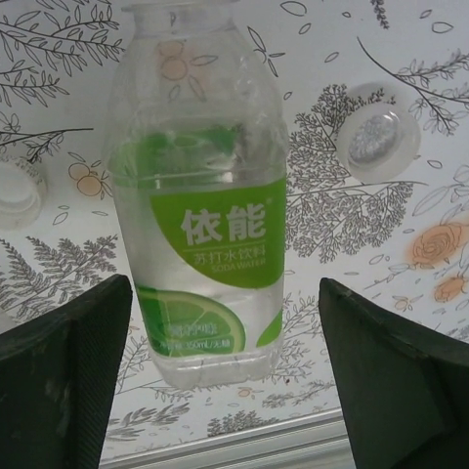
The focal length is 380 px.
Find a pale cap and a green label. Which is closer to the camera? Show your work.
Pale cap: at (379, 146), depth ≈ 17.1 cm
Green label: at (201, 209), depth ≈ 11.4 cm
Comparison: 11.4 < 17.1
Closer to the camera: green label
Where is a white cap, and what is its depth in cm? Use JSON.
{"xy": [4, 191], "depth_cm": 15.3}
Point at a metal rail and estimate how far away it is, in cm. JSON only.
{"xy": [234, 445], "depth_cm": 30.1}
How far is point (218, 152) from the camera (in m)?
0.111
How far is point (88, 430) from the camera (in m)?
0.115
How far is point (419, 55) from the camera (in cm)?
15.1
